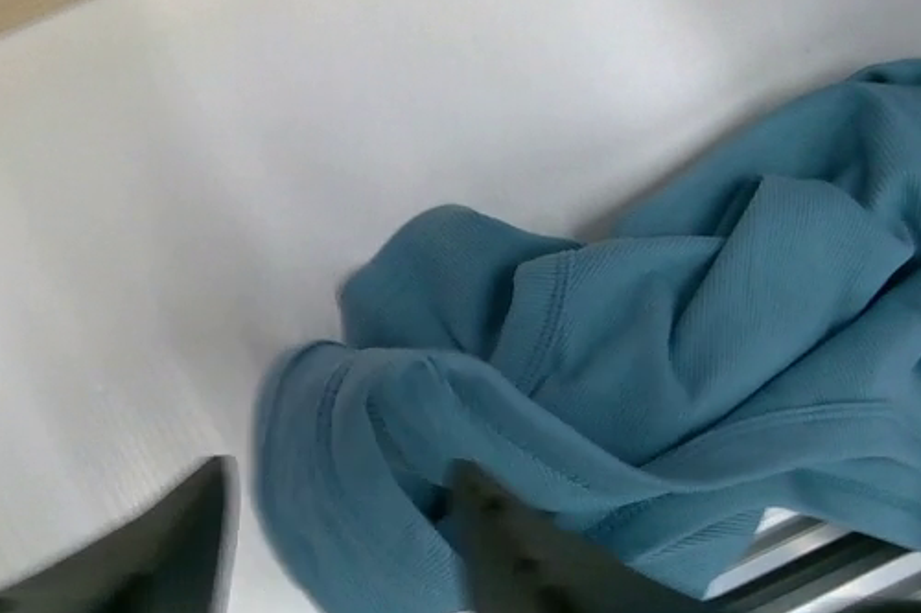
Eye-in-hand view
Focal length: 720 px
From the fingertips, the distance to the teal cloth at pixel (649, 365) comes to 5 inches.
